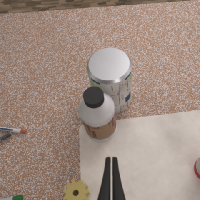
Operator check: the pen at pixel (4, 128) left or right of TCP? left
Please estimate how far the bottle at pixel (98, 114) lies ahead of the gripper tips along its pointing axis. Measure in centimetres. 21.1 centimetres
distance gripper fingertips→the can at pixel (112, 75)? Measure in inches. 10.1 inches
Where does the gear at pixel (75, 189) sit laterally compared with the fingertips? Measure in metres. left by 0.056 metres
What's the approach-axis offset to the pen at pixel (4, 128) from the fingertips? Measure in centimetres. 28.3 centimetres
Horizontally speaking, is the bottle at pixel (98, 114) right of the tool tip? nope
